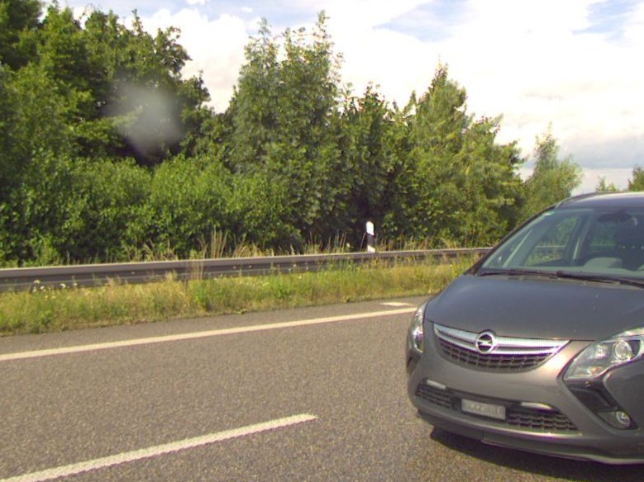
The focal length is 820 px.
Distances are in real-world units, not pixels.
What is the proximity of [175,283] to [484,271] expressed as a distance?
7.25 meters

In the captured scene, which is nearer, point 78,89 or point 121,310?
point 121,310

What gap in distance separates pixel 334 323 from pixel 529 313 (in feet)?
20.1

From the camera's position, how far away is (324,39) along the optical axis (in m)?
20.2

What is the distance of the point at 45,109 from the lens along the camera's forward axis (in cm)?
1617

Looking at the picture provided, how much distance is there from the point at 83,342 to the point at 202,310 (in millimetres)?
2973

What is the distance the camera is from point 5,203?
1322 centimetres

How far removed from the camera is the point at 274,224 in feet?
57.0

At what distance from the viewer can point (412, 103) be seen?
35.1m

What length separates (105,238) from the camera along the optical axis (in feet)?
48.7

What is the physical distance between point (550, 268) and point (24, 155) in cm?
1243

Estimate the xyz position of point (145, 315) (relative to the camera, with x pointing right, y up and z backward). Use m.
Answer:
(-2.48, -1.01, -11.35)

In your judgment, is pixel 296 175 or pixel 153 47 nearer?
pixel 296 175

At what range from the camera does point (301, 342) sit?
9266 mm

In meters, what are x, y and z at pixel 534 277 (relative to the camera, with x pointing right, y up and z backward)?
(1.31, -0.22, -5.30)

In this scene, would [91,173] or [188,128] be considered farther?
[188,128]

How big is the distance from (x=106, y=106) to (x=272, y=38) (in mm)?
5742

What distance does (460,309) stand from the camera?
5222mm

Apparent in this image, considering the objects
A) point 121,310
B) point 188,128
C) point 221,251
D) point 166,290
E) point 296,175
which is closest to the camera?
point 121,310

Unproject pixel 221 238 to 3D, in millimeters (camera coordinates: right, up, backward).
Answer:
(-2029, 52, -16316)

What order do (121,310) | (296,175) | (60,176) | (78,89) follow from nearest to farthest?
(121,310) < (60,176) < (296,175) < (78,89)

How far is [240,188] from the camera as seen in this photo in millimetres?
16997

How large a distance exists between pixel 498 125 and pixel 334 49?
37.2 ft
